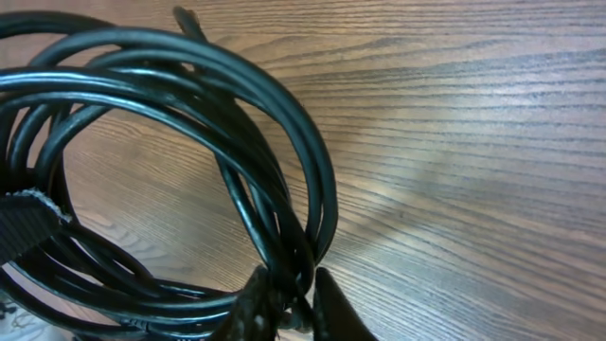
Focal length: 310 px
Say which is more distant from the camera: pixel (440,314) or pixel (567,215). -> pixel (440,314)
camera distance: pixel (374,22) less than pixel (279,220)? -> no
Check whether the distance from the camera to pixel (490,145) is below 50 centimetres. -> yes
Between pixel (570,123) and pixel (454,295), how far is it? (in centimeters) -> 14.4 centimetres
